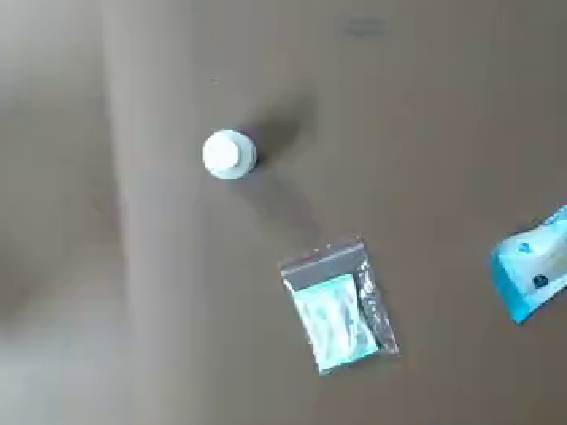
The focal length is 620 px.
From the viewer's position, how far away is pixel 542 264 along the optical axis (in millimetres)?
624

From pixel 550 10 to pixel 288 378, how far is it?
0.461m

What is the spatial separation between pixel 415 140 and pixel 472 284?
0.161 m

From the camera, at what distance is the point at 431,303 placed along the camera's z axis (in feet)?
2.091

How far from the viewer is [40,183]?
2.105ft

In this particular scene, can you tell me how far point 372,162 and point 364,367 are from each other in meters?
0.215

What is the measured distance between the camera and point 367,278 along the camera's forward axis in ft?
2.090

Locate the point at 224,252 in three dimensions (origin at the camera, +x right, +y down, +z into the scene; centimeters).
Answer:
(-6.1, 4.2, 64.1)

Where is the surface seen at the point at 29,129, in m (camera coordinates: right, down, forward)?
(-0.263, -0.086, 0.637)

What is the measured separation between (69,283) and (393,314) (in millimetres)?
342

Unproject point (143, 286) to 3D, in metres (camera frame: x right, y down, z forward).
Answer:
(-0.147, 0.078, 0.647)

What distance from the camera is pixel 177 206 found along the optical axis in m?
0.639

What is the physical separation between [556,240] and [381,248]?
0.177m

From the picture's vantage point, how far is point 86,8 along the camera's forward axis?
0.626 metres

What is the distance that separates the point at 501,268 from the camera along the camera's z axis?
63.0 cm

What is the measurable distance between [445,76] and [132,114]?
1.050 ft

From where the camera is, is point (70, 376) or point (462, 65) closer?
point (462, 65)

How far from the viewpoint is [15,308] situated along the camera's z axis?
65.3 centimetres

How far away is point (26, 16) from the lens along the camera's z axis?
628mm
